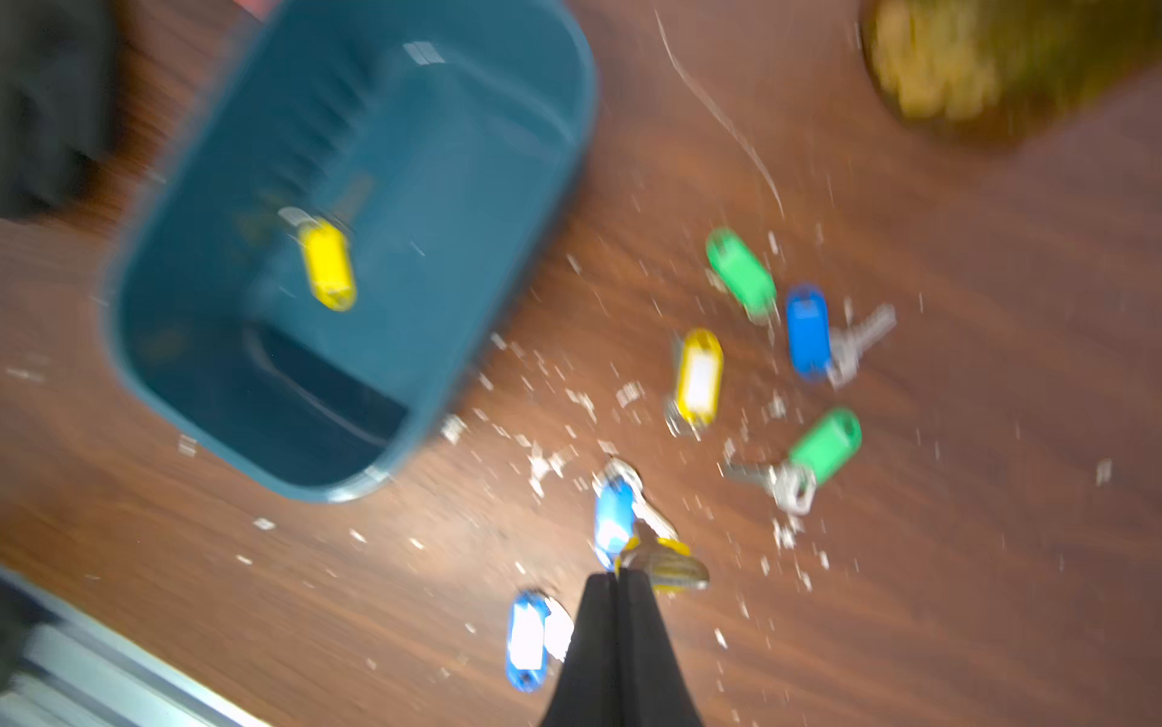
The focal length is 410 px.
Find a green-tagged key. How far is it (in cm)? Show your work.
Location: (744, 276)
Edges: (711, 232), (772, 312)
Span in the image = √((772 − 711)² + (312 − 232)²) = 101 px
Real span ≈ 6.1 cm
Distance = focal length × real span ÷ span in the image = 410 × 6.1 ÷ 101 = 24.8 cm
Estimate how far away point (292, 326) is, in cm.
25.9
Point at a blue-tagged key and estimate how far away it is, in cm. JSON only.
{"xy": [808, 331], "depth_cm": 24.6}
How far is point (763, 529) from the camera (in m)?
0.244
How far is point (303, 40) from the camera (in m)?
0.205
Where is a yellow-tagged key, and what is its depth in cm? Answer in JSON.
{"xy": [699, 372], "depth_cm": 24.8}
